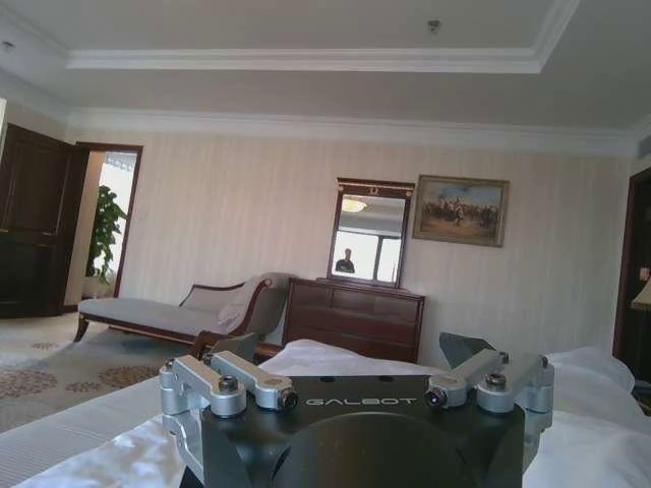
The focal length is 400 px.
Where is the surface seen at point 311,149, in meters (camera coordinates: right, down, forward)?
(-0.151, -0.983, 3.960)

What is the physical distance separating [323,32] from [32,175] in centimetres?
338.4

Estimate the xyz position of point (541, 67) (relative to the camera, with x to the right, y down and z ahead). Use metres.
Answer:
(1.414, -1.200, 2.620)

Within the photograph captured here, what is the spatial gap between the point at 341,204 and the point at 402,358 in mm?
1509

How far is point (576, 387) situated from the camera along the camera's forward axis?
0.929 m

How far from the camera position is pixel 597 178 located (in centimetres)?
338.0

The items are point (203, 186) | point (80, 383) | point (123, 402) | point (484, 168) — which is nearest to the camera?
point (123, 402)

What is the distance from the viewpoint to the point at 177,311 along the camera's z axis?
374.2 cm

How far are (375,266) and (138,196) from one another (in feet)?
8.757

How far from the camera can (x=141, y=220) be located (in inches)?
169.16

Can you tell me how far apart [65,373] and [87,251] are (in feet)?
8.180

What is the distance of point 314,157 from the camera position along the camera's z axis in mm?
3949

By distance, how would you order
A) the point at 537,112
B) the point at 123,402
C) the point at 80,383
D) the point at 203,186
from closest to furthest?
the point at 123,402 → the point at 80,383 → the point at 537,112 → the point at 203,186

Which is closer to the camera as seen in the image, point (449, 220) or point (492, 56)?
point (492, 56)

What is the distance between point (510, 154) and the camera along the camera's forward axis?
3557mm

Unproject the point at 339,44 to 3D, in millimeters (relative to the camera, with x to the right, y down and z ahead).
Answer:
(86, -1458, 2831)

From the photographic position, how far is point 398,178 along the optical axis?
3758 millimetres

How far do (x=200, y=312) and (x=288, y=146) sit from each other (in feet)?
6.005

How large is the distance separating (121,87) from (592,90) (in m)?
3.955

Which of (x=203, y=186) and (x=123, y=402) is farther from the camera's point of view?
(x=203, y=186)

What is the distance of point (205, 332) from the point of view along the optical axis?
80.79 inches

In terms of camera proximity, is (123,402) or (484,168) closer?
(123,402)

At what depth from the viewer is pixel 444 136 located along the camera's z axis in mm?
3696
